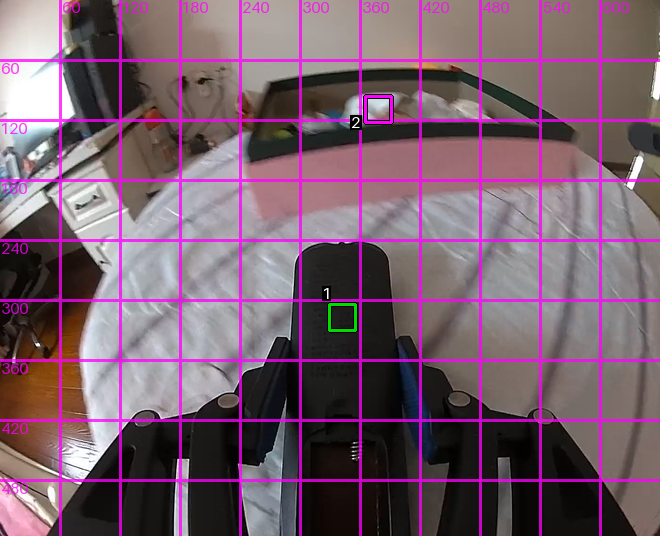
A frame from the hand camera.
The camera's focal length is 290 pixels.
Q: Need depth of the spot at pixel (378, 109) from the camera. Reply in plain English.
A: Roughly 214 millimetres from the viewpoint.
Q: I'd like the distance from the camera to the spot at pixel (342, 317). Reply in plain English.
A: 111 millimetres.
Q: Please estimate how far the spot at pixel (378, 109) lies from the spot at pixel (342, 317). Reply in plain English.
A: That's roughly 186 millimetres.
